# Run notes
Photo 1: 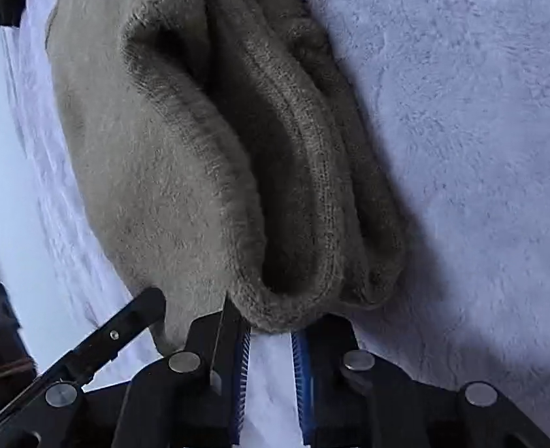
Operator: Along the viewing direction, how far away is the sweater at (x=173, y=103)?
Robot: 10.7 centimetres.
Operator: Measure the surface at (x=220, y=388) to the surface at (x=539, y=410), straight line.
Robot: 8.1 centimetres.
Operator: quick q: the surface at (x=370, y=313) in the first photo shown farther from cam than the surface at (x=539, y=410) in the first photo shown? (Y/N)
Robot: Y.
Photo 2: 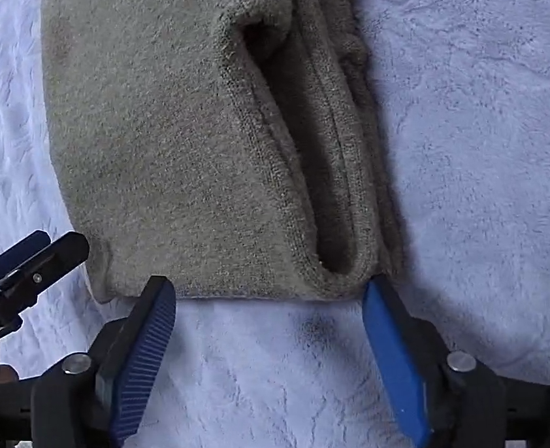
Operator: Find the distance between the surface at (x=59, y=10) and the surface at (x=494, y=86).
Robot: 24.1 centimetres.
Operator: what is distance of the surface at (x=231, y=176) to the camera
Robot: 13.1 centimetres.
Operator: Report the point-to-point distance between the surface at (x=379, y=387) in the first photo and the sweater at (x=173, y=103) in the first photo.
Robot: 8.9 centimetres.
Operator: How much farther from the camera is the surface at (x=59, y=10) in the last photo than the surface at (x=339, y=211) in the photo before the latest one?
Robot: 10.3 centimetres.
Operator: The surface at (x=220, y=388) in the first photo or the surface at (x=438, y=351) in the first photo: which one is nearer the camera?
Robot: The surface at (x=220, y=388) in the first photo.
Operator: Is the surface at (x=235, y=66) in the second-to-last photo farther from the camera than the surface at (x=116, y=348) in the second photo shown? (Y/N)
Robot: Y.
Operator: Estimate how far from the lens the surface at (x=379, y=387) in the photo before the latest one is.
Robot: 7.4 centimetres.
